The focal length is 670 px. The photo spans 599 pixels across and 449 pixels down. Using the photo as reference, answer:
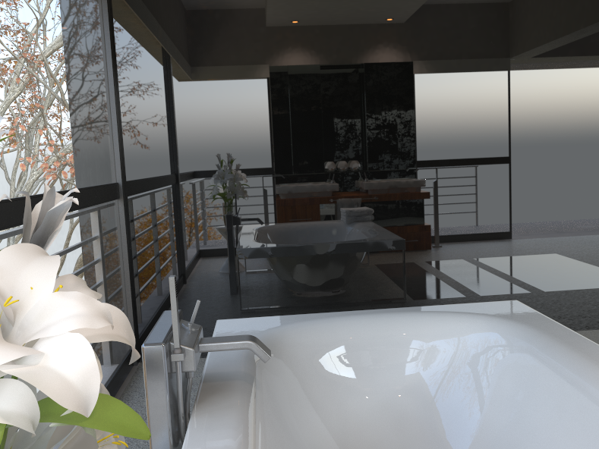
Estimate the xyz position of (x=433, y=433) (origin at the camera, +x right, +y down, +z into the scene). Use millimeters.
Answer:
(516, 809, 2564)

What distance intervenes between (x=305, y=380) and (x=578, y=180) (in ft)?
8.03

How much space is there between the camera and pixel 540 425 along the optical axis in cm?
212

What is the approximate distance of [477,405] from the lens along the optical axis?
252 centimetres

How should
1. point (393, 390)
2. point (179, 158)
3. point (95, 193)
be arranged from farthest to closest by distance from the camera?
point (179, 158) > point (95, 193) > point (393, 390)

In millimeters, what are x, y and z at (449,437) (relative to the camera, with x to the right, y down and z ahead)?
(571, 810, 2519)

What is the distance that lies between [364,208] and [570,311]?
148 centimetres

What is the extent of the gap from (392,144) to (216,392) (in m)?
2.42

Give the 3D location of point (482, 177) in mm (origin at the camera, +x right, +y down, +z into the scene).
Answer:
(1119, -290, 4081)

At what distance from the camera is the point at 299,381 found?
2.58m

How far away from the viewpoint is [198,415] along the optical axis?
1792mm

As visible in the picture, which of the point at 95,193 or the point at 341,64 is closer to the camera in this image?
the point at 95,193

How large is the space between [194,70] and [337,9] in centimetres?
90

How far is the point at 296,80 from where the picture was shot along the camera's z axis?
3962 mm

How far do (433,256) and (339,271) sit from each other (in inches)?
23.2

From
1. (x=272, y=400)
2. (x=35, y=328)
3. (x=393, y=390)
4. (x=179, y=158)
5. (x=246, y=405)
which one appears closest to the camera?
(x=35, y=328)

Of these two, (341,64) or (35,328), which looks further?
(341,64)

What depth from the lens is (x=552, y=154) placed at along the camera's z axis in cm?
409

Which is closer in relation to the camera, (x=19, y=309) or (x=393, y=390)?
(x=19, y=309)

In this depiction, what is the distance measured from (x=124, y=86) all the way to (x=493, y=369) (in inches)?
102

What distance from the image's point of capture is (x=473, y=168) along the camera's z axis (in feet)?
13.4

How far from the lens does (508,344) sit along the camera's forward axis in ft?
8.18

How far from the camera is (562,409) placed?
2025 mm
